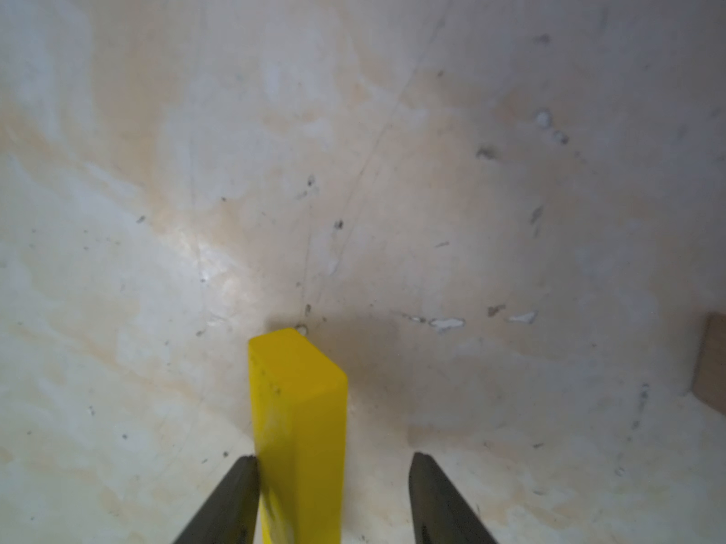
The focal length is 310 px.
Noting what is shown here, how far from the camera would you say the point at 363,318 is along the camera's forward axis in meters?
0.090

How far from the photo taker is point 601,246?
0.290ft

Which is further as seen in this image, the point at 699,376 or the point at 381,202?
the point at 699,376

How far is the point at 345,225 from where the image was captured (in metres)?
0.083

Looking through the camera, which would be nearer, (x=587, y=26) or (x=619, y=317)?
(x=587, y=26)

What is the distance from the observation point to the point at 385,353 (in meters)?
0.094

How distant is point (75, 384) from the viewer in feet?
0.298

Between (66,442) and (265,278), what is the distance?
3.68 inches

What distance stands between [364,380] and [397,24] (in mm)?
88

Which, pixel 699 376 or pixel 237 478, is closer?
pixel 237 478

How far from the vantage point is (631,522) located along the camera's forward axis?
121mm

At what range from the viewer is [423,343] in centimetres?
9.4

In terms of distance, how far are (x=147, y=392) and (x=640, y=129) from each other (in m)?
0.154

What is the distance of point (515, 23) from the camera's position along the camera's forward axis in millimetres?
72

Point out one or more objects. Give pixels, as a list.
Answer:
- yellow bar [299,414]

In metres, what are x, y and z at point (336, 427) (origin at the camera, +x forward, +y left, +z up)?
(0.070, 0.006, -0.034)

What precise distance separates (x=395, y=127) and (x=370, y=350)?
0.058 meters

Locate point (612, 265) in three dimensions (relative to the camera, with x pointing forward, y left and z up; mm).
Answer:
(90, -68, 2)
